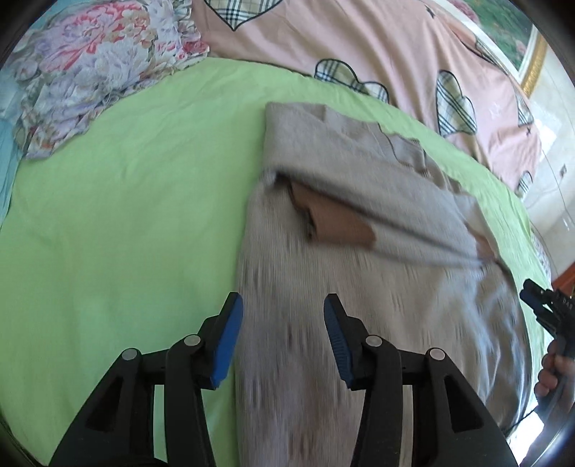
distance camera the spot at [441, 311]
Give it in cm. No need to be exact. 18
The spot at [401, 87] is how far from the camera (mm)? 383
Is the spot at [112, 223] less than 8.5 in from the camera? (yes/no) yes
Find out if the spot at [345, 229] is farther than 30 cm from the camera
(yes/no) no
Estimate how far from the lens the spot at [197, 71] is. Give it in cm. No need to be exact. 32
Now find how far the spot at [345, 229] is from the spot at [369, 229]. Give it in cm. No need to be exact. 3
